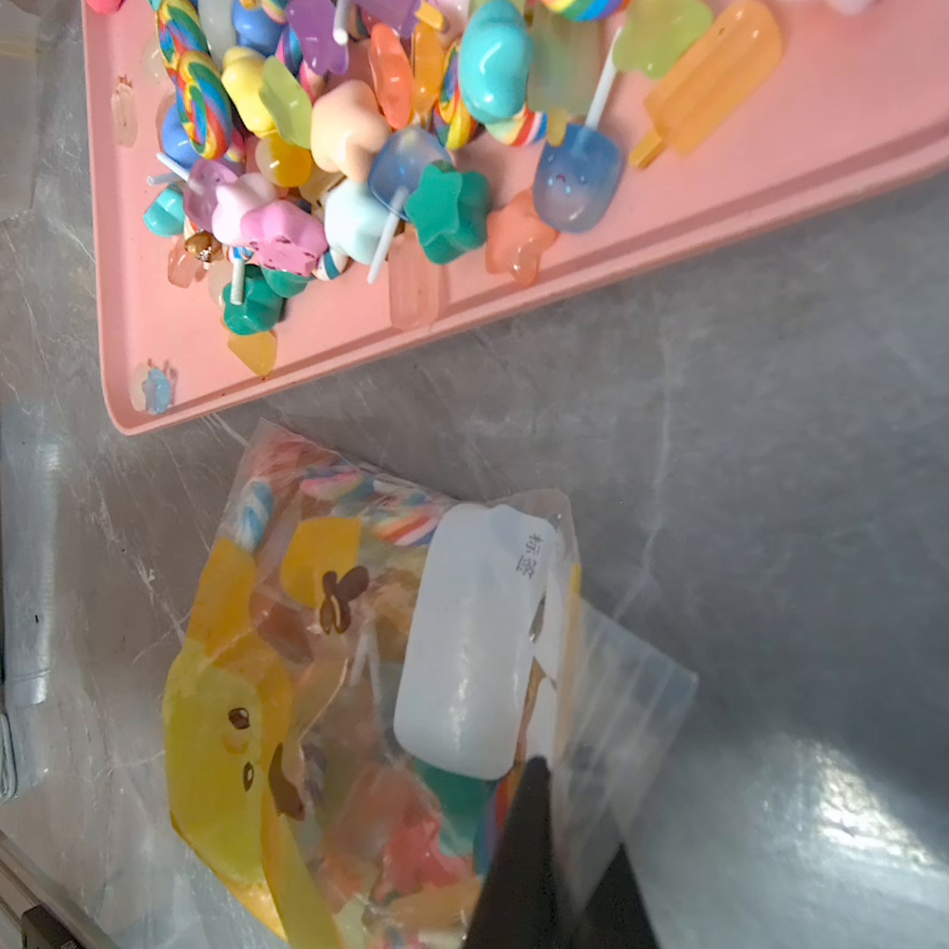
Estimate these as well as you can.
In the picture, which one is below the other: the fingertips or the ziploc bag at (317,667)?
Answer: the fingertips
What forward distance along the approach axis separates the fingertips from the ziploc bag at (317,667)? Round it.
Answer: 2 inches
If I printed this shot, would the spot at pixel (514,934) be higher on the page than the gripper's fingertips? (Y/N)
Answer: N
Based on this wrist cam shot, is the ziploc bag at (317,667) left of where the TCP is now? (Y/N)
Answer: Y
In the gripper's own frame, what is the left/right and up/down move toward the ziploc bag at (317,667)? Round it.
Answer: left 3 inches / down 1 inch
